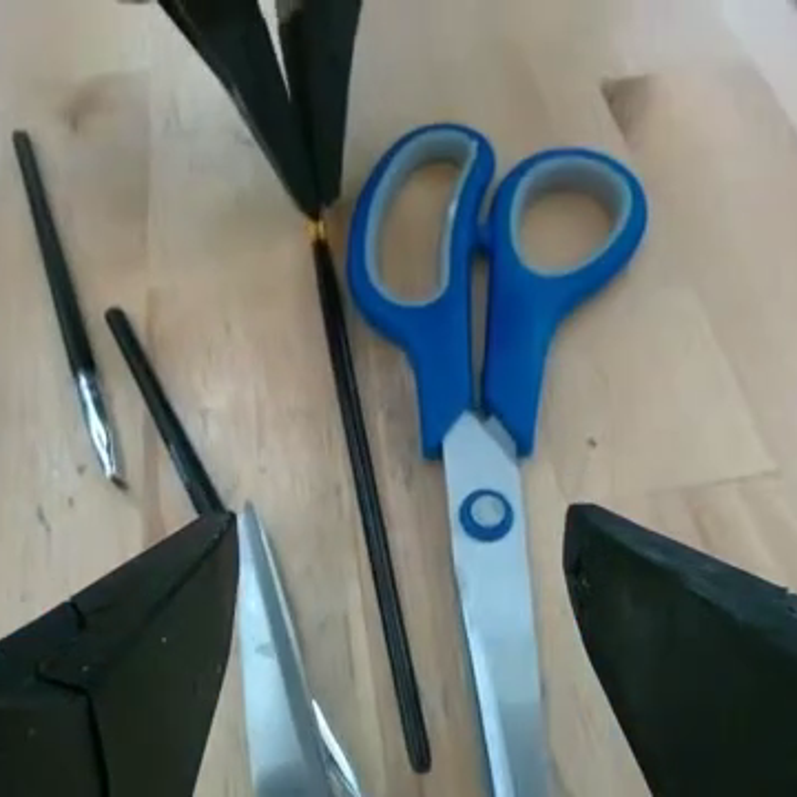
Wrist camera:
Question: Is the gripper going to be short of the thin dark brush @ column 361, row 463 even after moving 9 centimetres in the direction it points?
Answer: No.

